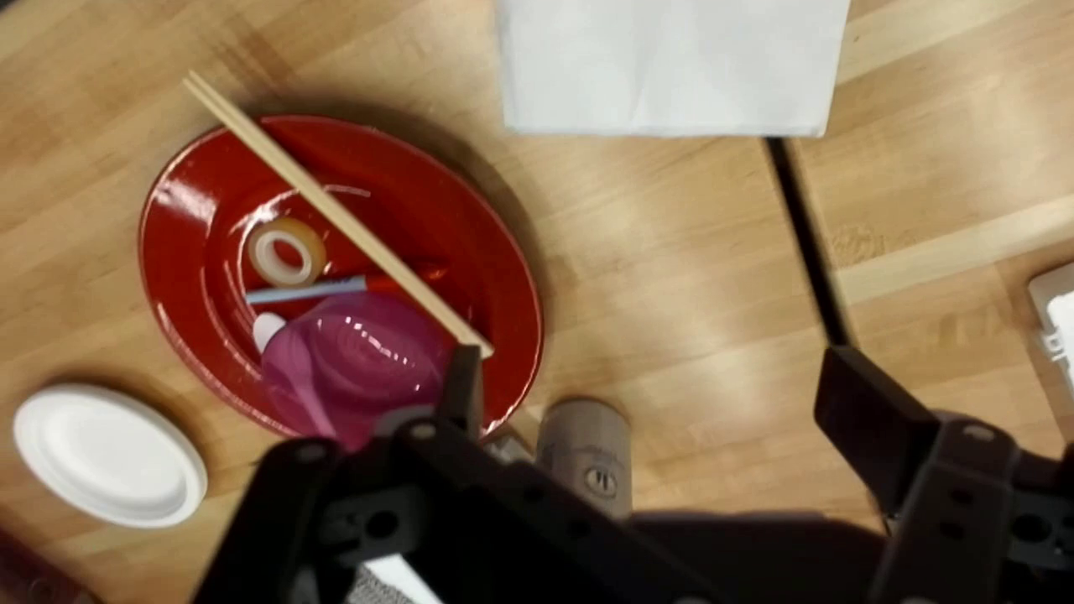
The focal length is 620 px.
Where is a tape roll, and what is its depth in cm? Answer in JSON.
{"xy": [310, 242], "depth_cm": 37.8}
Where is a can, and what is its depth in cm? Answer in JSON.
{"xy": [584, 453], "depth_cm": 38.5}
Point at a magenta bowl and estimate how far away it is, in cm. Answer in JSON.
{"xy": [377, 353], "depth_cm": 42.0}
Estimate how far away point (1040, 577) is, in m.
0.11
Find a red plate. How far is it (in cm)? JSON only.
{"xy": [445, 219], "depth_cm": 35.7}
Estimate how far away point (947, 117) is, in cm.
30.6
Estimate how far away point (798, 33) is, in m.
0.29
